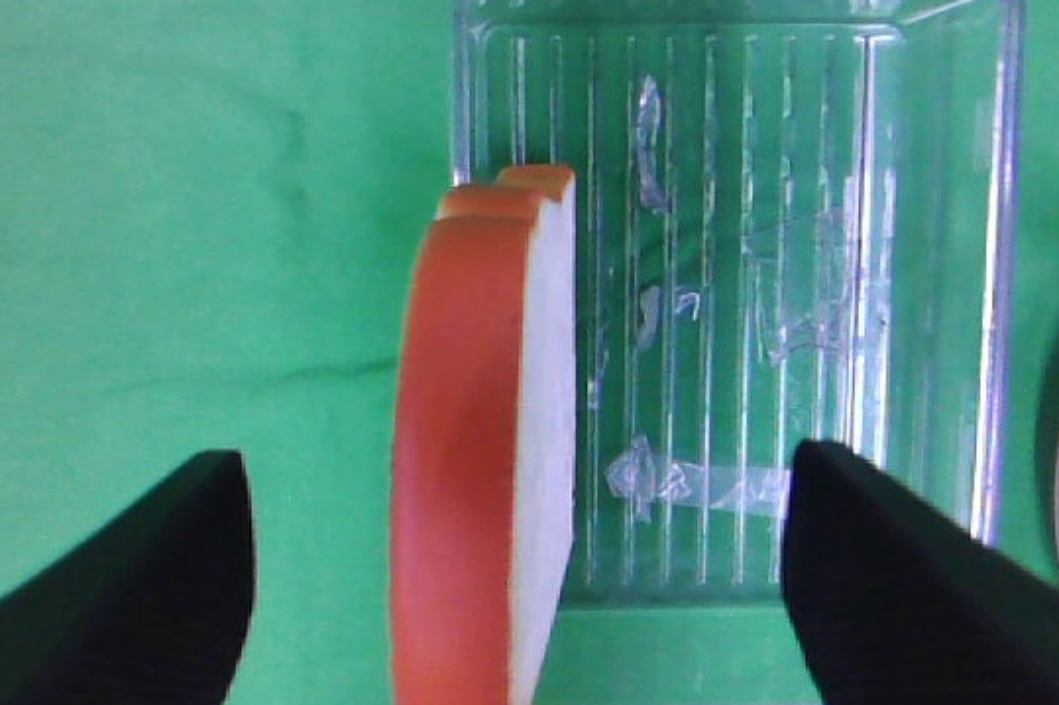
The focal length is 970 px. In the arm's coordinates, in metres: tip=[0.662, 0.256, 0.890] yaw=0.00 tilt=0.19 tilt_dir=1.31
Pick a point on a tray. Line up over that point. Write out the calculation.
Tray: pixel (775, 124)
Going straight down, the gripper lands at: (503, 441)
Gap right in the picture ≈ 0.085 m
Gap up in the picture ≈ 0.044 m
Picture right, in the arm's axes = (cos(yaw), sin(yaw)) = (cos(0.00), sin(0.00)) = (1.000, 0.000)
Picture up, in the arm's axes = (-sin(yaw), cos(yaw)) = (0.000, 1.000)
Move = gap right × picture right + gap up × picture up = 0.085 × (1.000, 0.000) + 0.044 × (0.000, 1.000) = (0.085, 0.044) m
Goal = tip + move = (0.662, 0.256) + (0.085, 0.044) = (0.747, 0.300) m
Distance to move = √(0.085² + 0.044²) = 0.096 m
Lined up before moving (within 0.02 m)? 0.096 ≥ 0.02, so no
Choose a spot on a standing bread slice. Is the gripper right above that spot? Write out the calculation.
Standing bread slice: pixel (458, 480)
Going straight down, the gripper lands at: (503, 441)
Gap right in the picture ≈ -0.006 m
Gap up in the picture ≈ -0.005 m
Picture right, in the arm's axes = (cos(yaw), sin(yaw)) = (cos(0.00), sin(0.00)) = (1.000, 0.000)
Picture up, in the arm's axes = (-sin(yaw), cos(yaw)) = (0.000, 1.000)
Move = gap right × picture right + gap up × picture up = -0.006 × (1.000, 0.000) + (-0.005) × (0.000, 1.000) = (-0.006, -0.005) m
Goal = tip + move = (0.662, 0.256) + (-0.006, -0.005) = (0.656, 0.251) m
Distance to move = √((-0.006)² + (-0.005)²) = 0.008 m
Lined up (within 0.02 m)? 0.008 < 0.02, so yes
